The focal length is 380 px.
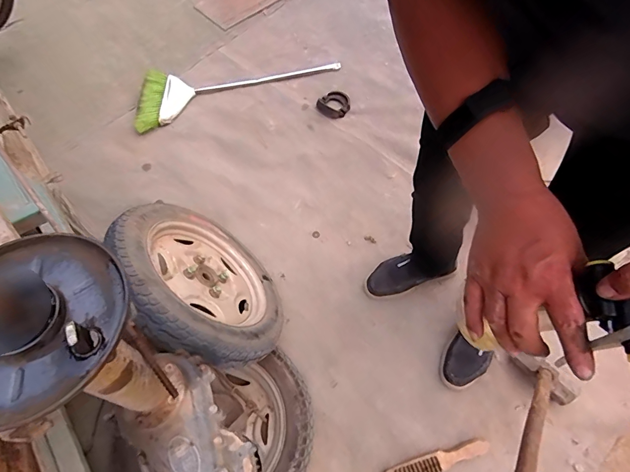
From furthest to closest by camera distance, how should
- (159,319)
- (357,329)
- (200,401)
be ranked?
(357,329) > (159,319) > (200,401)

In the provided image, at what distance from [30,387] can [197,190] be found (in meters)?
1.03

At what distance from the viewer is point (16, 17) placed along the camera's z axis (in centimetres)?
159.5

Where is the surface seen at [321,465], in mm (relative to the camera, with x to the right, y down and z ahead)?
(14, 516, 853)

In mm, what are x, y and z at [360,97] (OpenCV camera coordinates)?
(167, -502, 1377)

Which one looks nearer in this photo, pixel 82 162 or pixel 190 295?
pixel 190 295

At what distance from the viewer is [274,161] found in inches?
51.20

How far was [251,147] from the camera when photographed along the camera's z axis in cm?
131.5

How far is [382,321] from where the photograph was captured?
1.03 metres

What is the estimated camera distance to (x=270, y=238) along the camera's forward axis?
1.17 metres

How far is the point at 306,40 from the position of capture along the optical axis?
5.027ft

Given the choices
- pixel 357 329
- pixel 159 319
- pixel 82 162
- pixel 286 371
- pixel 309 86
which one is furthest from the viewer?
pixel 309 86

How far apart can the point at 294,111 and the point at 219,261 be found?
0.68 m

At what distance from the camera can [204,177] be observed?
126.6 cm

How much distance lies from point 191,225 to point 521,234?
78.8 centimetres

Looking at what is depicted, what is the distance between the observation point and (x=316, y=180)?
1.27 m

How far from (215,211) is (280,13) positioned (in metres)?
0.96

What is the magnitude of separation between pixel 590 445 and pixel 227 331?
855mm

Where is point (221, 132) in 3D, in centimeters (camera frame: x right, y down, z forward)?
(-33.3, -37.0, 134.9)

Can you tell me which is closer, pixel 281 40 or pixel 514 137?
pixel 514 137

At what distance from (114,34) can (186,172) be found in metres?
0.85

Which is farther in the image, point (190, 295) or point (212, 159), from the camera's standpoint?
point (212, 159)

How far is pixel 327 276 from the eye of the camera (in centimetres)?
108.4
